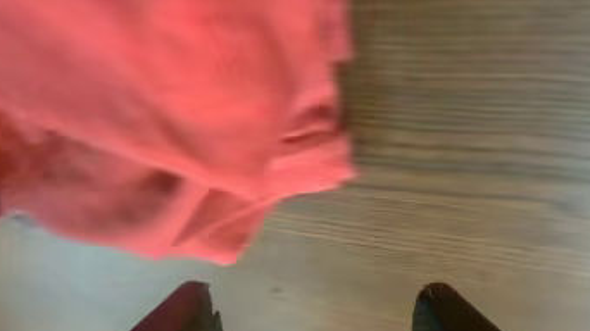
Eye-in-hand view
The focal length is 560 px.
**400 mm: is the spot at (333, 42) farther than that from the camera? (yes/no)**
No.

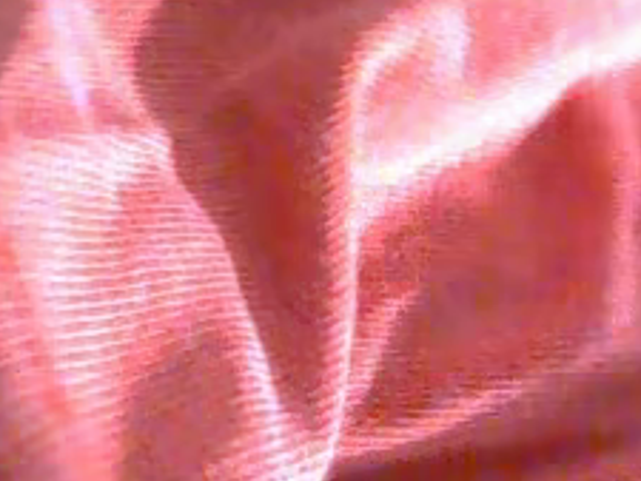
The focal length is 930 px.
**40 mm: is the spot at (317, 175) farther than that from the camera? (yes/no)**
Yes.

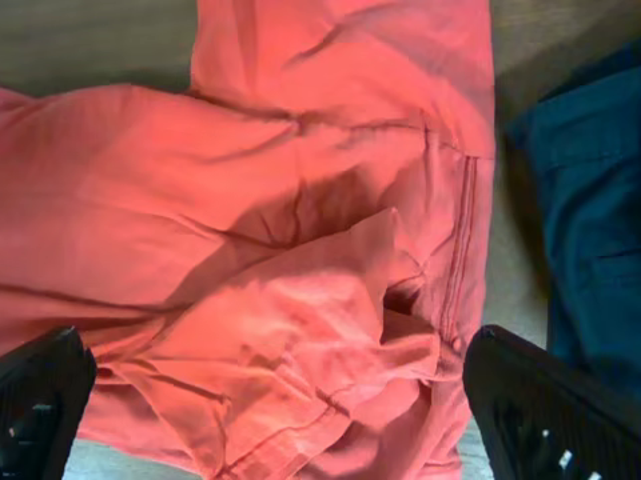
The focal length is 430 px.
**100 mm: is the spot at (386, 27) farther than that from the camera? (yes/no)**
Yes.

